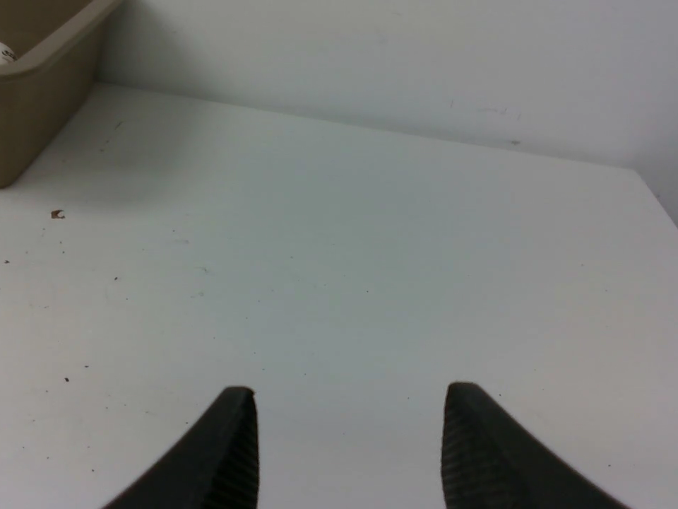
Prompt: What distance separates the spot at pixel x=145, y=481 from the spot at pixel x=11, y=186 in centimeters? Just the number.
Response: 38.7

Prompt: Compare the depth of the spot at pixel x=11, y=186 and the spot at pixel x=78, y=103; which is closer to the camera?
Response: spot at pixel x=11, y=186

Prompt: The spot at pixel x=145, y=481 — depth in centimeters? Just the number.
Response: 8.3

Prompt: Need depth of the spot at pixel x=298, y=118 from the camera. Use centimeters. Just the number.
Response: 57.3

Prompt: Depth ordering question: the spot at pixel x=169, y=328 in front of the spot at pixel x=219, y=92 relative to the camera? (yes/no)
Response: Yes.

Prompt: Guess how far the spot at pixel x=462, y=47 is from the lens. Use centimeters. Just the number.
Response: 54.5

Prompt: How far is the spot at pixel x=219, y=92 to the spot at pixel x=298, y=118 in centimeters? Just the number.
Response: 7.4

